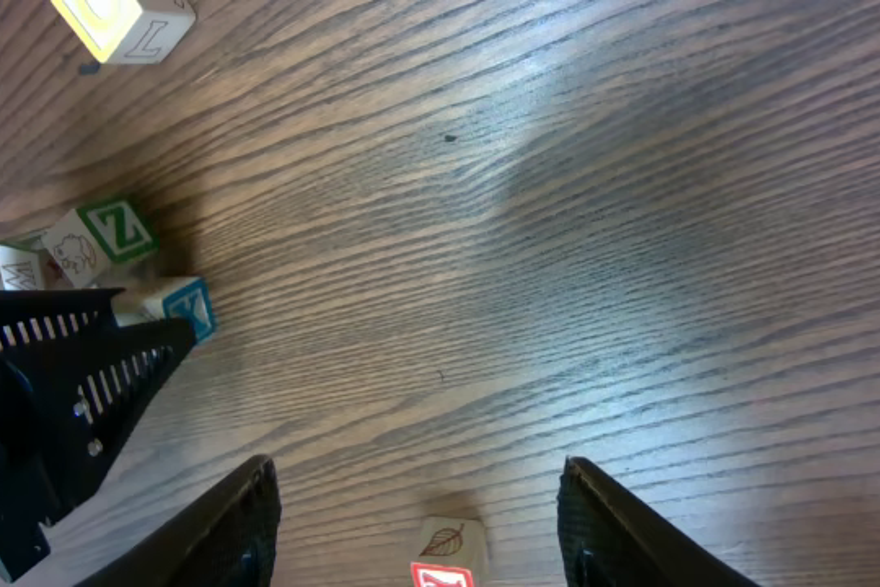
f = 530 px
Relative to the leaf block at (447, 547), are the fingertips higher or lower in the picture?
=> higher
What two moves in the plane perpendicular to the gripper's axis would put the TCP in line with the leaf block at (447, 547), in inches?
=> 0.6 inches to the right; 5.8 inches down
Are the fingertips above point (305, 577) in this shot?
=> yes
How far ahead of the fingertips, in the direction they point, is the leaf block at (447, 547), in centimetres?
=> 10.9 centimetres
